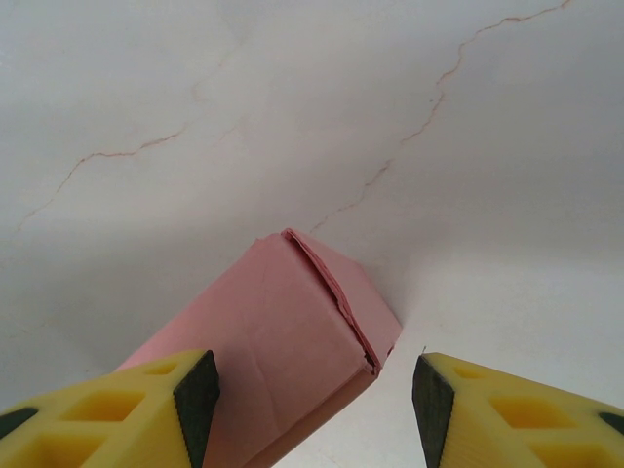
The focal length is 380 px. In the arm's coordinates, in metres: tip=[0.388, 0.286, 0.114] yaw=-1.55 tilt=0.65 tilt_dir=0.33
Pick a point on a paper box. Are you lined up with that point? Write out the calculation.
Paper box: pixel (282, 341)
Where the gripper would land if lowered vertically: (316, 370)
Error right in the picture: about -0.010 m
Error up in the picture: about 0.006 m
Picture right, in the arm's axes = (cos(yaw), sin(yaw)) = (cos(-1.55), sin(-1.55)) = (0.021, -1.000)
Picture up, in the arm's axes = (-sin(yaw), cos(yaw)) = (1.000, 0.021)
Move = error right * picture right + error up * picture up = -0.010 * (0.021, -1.000) + 0.006 * (1.000, 0.021) = (0.006, 0.010) m
Target = tip + move = (0.388, 0.286) + (0.006, 0.010) = (0.394, 0.296) m
Length of the move = sqrt(0.006^2 + 0.010^2) = 0.012 m
Lined up (within 0.02 m)? 0.012 < 0.02, so yes
